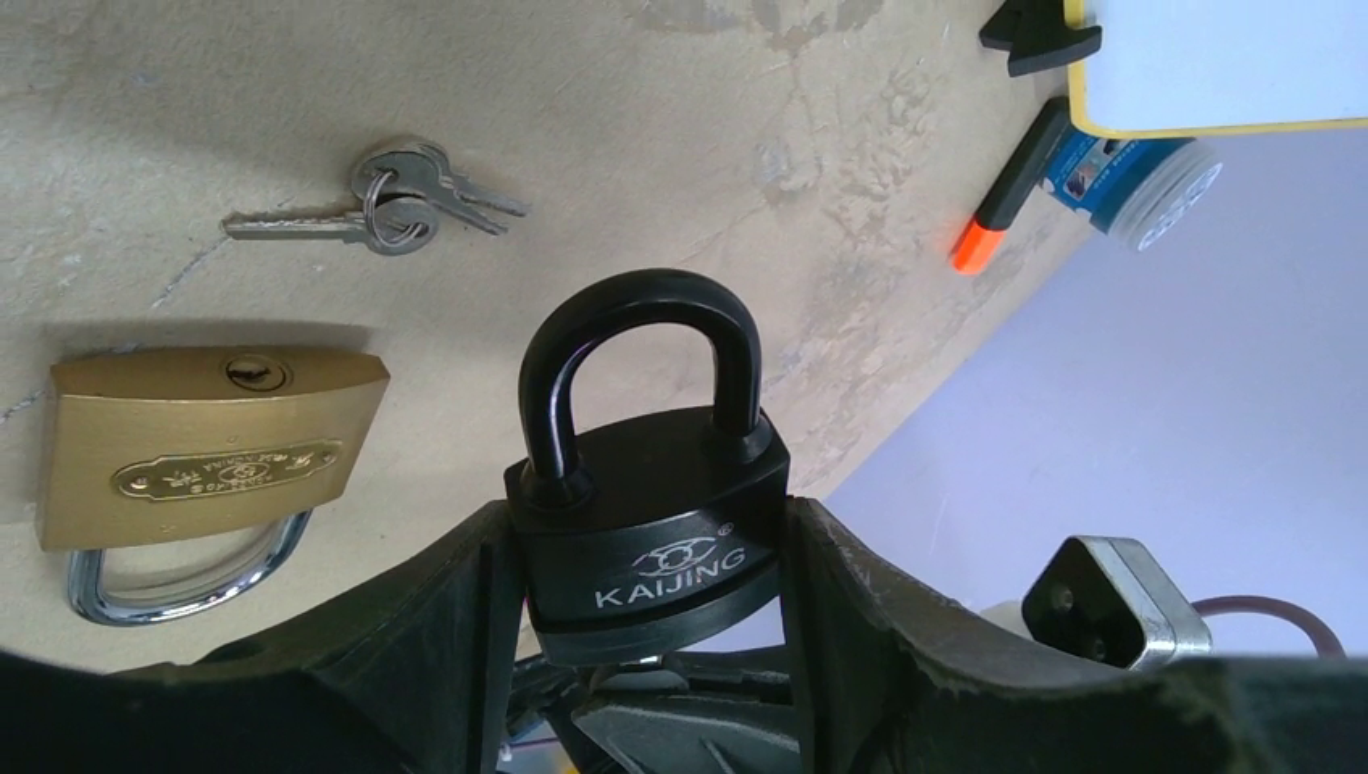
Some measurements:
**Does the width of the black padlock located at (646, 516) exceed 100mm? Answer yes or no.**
no

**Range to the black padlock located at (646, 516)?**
13cm

